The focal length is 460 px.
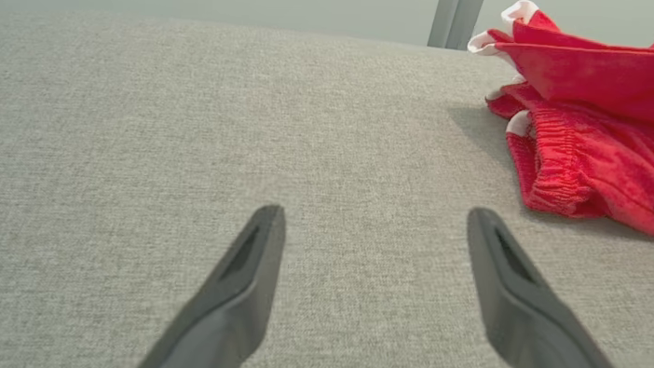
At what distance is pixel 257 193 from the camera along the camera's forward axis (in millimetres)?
220

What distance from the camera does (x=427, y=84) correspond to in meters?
0.333

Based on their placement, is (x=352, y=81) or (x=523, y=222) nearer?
(x=523, y=222)

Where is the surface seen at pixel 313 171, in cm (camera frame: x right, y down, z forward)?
(-0.7, -0.6, 23.6)

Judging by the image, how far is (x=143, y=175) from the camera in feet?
0.723

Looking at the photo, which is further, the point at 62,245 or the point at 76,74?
the point at 76,74

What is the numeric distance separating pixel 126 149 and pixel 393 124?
0.151 metres

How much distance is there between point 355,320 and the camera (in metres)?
0.174

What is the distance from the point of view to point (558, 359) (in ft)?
0.215

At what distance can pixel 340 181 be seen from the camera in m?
0.233

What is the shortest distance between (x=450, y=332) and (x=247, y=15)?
0.617 meters

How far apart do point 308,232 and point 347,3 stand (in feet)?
1.833

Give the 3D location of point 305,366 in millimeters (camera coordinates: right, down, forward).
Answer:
(-8, 65, 160)

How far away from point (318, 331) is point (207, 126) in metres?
0.139

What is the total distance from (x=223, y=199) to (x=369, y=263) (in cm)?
7.5

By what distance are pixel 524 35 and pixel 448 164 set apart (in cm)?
7.8

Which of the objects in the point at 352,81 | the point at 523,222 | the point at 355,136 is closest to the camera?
the point at 523,222

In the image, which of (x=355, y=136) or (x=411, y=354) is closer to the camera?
(x=411, y=354)

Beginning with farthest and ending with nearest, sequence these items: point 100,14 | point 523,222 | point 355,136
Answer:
point 100,14, point 355,136, point 523,222

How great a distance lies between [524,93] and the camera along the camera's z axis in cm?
25.0

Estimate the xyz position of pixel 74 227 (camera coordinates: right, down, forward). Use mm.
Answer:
(-106, 18, 193)

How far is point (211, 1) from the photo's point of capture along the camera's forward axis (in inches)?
26.30

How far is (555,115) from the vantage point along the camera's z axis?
0.228 meters
